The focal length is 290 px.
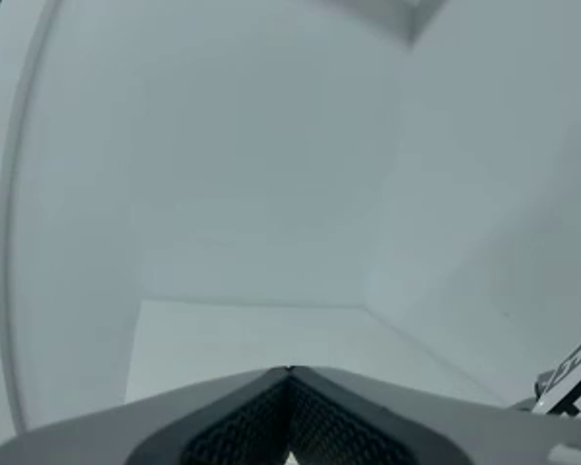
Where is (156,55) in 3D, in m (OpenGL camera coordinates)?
(-0.286, 0.376, -0.538)

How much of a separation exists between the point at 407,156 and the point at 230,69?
511 millimetres

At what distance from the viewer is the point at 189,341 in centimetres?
48.2

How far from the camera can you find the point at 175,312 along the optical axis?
0.576 meters

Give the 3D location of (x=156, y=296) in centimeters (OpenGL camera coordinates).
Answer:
(-30.3, -14.5, -62.2)

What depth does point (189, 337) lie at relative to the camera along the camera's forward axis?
19.40 inches

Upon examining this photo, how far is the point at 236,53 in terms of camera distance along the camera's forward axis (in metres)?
0.598

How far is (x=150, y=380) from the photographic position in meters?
0.357

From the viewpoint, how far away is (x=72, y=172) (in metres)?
0.520

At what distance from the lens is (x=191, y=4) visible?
21.21 inches

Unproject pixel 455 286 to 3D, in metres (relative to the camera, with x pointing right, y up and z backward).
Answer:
(0.360, -0.120, -0.585)

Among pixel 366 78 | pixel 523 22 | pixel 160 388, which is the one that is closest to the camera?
pixel 160 388

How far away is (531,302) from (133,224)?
79.4 centimetres

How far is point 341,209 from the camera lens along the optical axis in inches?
30.20

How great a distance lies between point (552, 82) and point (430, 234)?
0.422 m

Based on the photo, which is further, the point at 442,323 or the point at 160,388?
the point at 442,323

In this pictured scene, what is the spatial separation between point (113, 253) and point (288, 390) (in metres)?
0.610

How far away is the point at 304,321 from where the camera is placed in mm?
668

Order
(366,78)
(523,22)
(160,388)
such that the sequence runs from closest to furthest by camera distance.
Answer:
(160,388) < (523,22) < (366,78)

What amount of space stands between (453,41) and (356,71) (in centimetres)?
27.8

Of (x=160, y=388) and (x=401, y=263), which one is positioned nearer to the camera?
(x=160, y=388)

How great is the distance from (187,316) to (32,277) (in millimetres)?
362

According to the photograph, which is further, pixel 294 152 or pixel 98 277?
pixel 294 152
